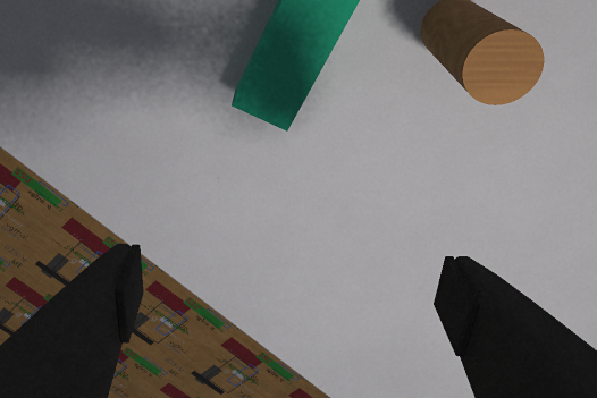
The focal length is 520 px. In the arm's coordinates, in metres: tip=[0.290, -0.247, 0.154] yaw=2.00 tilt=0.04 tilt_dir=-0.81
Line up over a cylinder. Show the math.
Cylinder: pixel (482, 50)
Going straight down, the gripper lands at: (287, 126)
Gap right in the image: about 0.063 m
Gap up in the image: about 0.048 m
Image right, in the arm's axes = (cos(yaw), sin(yaw)) = (cos(2.00), sin(2.00)) = (-0.416, 0.909)
Image up, in the arm's axes = (-sin(yaw), cos(yaw)) = (-0.909, -0.416)
Move = gap right * image right + gap up * image up = 0.063 * (-0.416, 0.909) + 0.048 * (-0.909, -0.416) = (-0.070, 0.037) m
Target = tip + move = (0.290, -0.247) + (-0.070, 0.037) = (0.220, -0.210) m
Length of the move = sqrt((-0.070)^2 + 0.037^2) = 0.079 m
Lined up to begin with (within 0.02 m)? 0.079 >= 0.02, so no
